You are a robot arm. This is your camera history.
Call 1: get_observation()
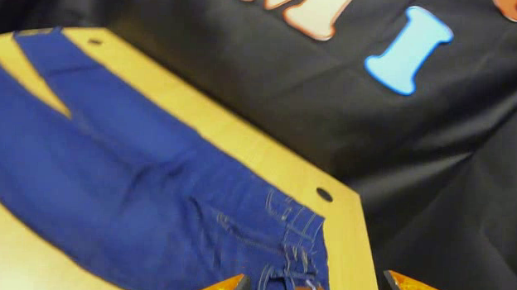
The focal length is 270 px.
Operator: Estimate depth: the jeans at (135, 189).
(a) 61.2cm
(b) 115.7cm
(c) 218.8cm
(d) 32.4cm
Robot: d
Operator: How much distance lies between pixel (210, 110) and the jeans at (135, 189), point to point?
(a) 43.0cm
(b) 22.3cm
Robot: a
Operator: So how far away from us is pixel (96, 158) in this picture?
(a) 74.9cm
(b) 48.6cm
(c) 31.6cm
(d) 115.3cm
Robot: c
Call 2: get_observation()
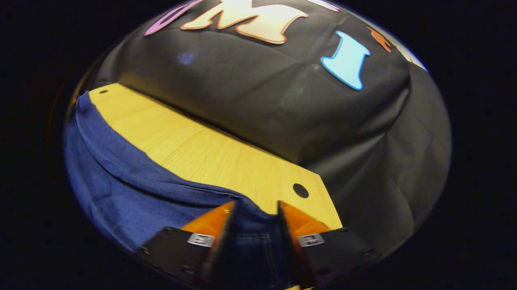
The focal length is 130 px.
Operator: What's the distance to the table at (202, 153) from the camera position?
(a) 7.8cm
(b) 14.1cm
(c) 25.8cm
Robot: c
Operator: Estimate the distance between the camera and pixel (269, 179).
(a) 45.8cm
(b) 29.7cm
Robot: b
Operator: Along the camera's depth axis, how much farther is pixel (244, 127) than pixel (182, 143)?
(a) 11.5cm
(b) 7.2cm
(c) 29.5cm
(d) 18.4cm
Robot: a
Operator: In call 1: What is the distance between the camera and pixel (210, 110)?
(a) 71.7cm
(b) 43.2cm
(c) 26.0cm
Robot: a
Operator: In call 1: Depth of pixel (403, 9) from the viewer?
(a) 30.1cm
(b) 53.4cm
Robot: b
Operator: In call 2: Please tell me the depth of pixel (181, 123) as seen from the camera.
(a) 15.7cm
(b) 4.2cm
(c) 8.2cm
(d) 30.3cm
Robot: d
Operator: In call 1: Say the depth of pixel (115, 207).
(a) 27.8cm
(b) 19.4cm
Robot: a
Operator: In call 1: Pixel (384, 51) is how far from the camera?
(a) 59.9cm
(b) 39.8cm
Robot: a
